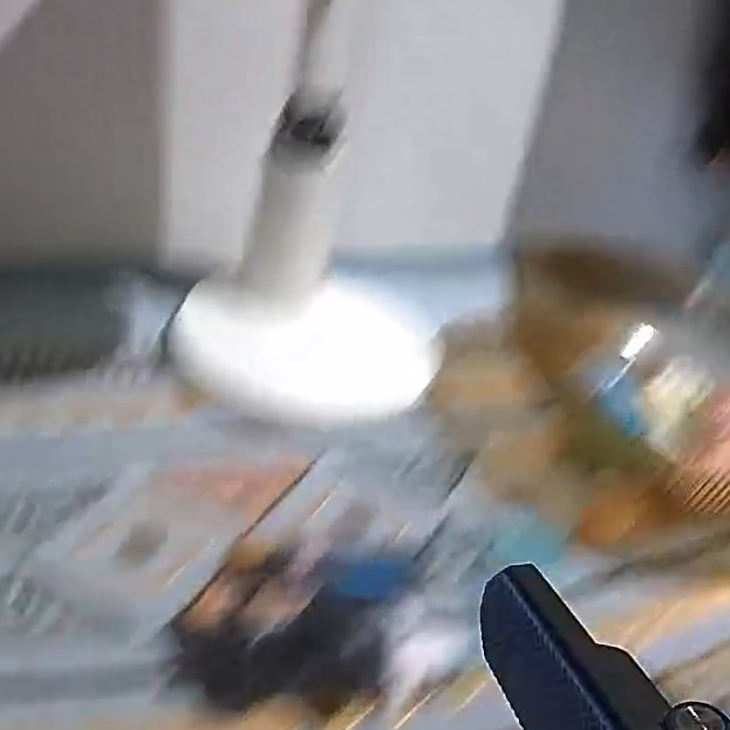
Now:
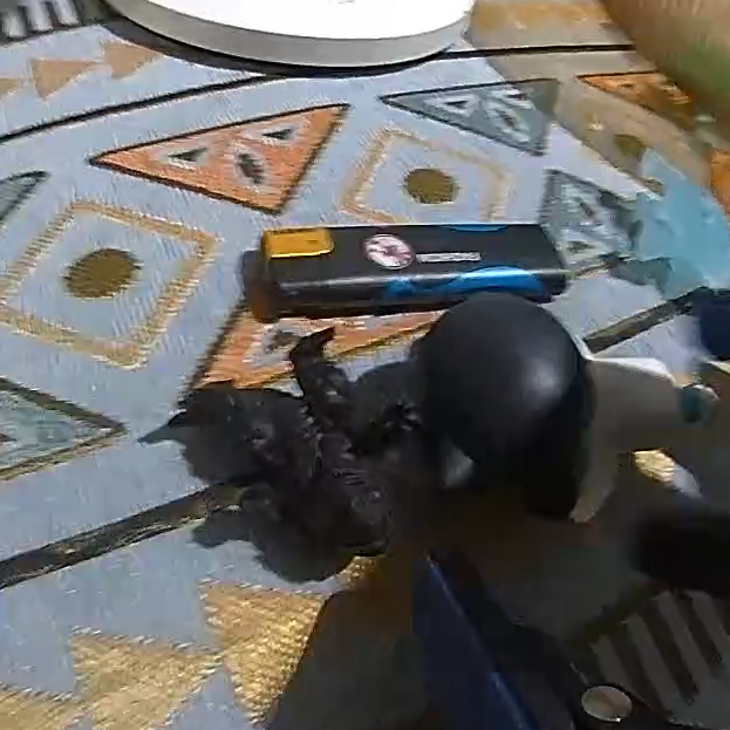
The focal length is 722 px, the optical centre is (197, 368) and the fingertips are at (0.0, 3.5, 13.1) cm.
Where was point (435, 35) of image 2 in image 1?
[392, 409]
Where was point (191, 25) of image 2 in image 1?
[230, 383]
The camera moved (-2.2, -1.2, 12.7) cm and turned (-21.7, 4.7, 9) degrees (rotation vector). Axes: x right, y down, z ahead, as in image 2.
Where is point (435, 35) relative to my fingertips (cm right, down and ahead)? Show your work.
In image 1: (392, 409)
Lens distortion: too large to triangulate
Depth by eye: about 22.9 cm
Right of the camera: about 8.5 cm
Down from the camera: about -11.9 cm
From the fingertips = (right, down, depth) - fingertips = (8.5, -11.9, 22.9) - (0.0, 3.5, 13.1) = (8.5, -15.4, 9.8) cm
If I closed now, would that point be between the fingertips? no
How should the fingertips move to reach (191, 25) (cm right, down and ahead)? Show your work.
In image 1: (230, 383)
Lens distortion: too large to triangulate
Depth by eye: about 22.3 cm
Right of the camera: about -0.2 cm
Down from the camera: about -11.5 cm
From the fingertips = (right, down, depth) - fingertips = (-0.2, -11.5, 22.3) - (0.0, 3.5, 13.1) = (-0.2, -15.0, 9.2) cm
If I closed now, would that point be between the fingertips? no
